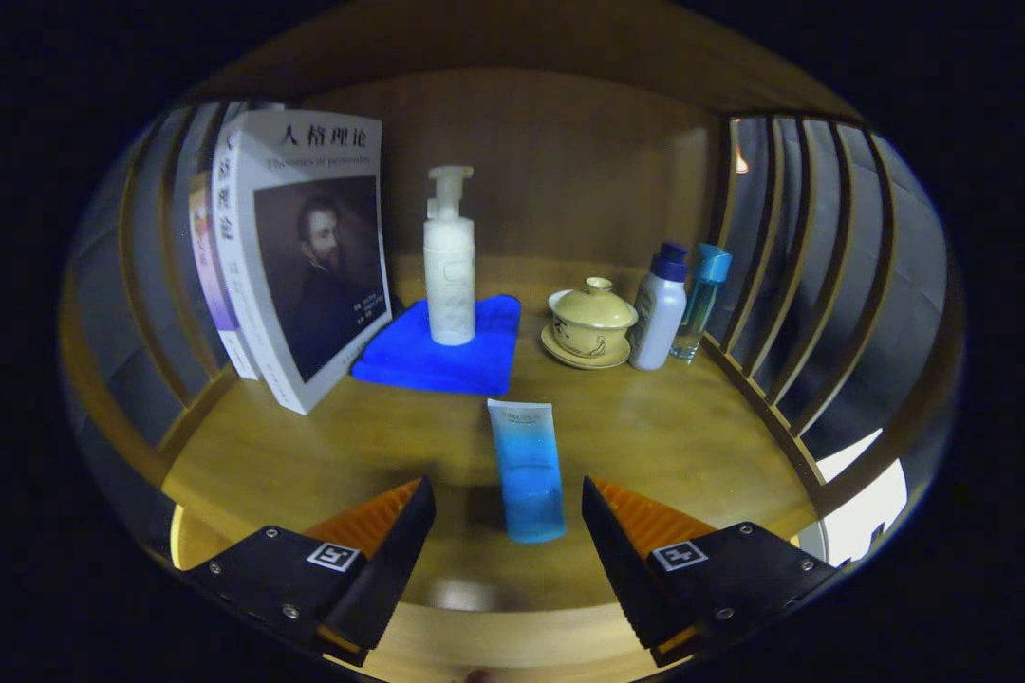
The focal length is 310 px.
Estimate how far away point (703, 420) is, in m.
0.225
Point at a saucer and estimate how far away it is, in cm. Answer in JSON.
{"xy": [585, 363], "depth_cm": 27.0}
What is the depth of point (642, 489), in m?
0.172
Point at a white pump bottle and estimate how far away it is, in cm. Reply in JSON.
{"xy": [450, 258], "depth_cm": 23.4}
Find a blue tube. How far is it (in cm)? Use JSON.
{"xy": [526, 470], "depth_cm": 15.7}
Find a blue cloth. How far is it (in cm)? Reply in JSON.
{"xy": [447, 353], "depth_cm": 26.2}
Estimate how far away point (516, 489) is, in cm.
14.6
